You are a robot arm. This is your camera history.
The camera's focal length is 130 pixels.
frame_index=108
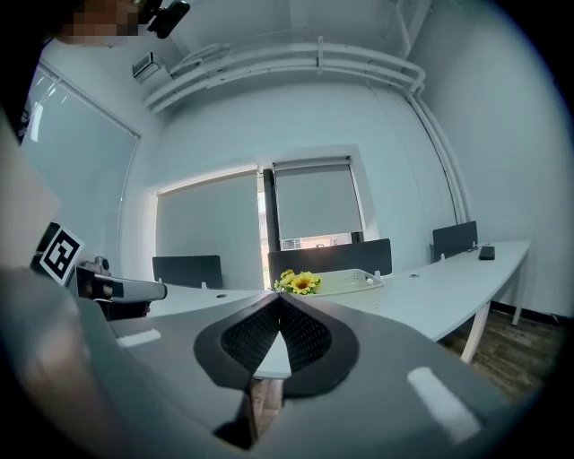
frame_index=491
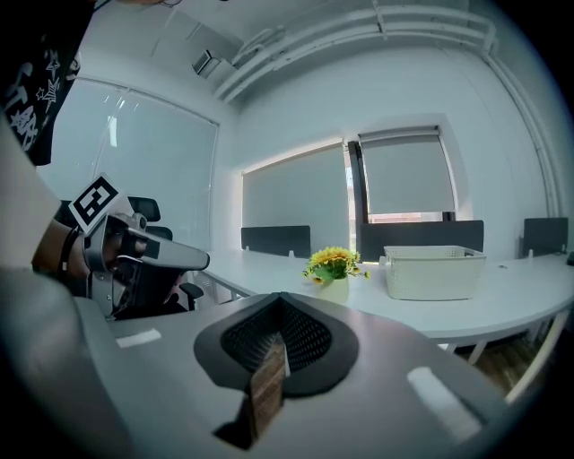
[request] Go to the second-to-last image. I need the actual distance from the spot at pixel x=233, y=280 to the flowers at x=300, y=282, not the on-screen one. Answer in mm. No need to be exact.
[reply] 741
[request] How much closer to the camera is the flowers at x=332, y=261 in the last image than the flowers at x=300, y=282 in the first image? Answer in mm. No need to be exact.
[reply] 98
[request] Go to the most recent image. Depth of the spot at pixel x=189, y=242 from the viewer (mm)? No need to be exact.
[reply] 1196
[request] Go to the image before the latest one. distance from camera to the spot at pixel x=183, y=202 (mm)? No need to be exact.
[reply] 1152
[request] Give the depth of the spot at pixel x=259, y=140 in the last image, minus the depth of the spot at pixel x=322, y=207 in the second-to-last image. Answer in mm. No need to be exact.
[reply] 274
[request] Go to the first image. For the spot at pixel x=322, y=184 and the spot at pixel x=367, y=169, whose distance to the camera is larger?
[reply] spot at pixel x=322, y=184
